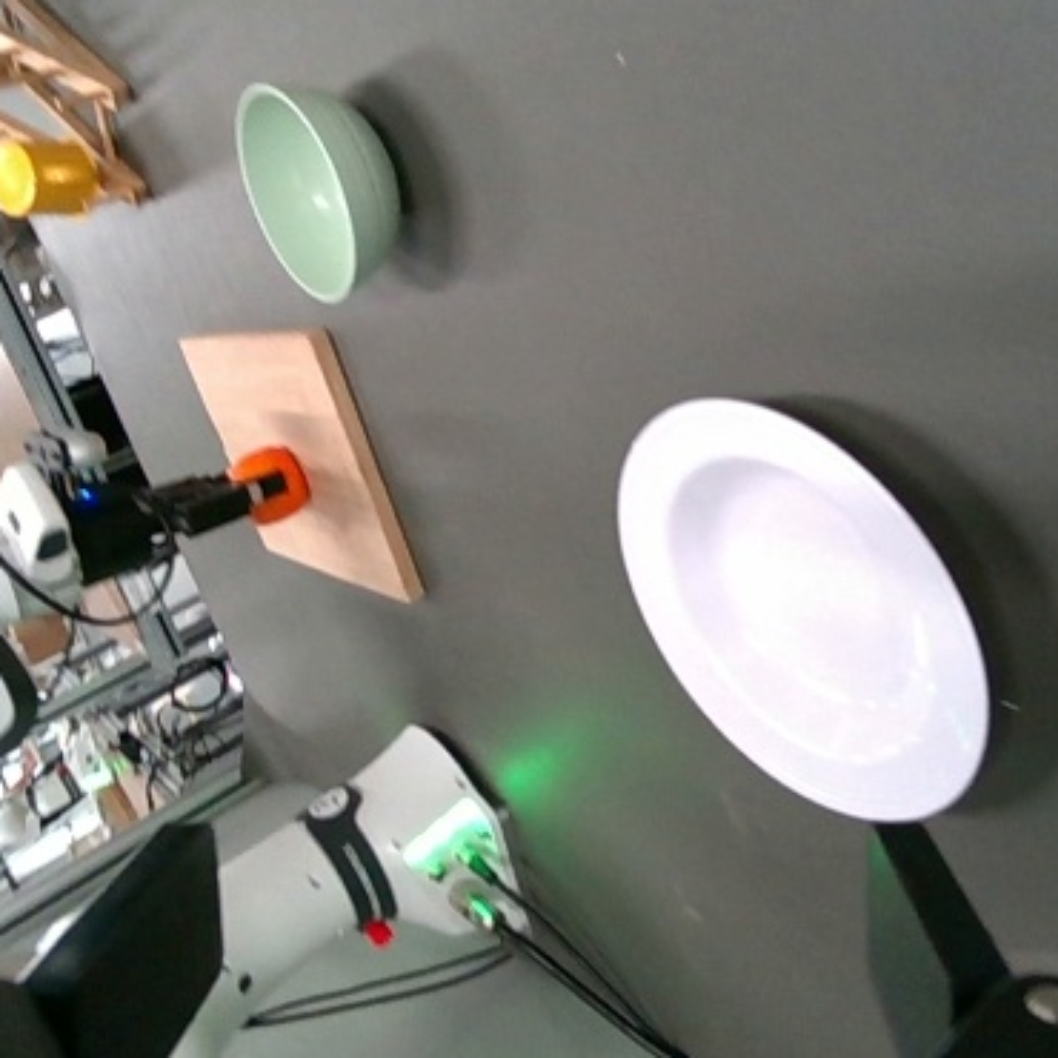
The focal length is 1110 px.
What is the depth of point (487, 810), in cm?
100.4
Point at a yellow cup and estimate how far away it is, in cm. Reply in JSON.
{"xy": [35, 178], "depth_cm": 98.4}
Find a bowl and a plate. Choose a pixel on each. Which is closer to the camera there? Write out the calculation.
Bowl: at (315, 224), depth ≈ 71.4 cm
Plate: at (799, 601), depth ≈ 54.3 cm
Depths: 54.3 < 71.4
Closer to the camera: plate
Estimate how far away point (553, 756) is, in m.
0.872
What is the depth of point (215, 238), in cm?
95.2
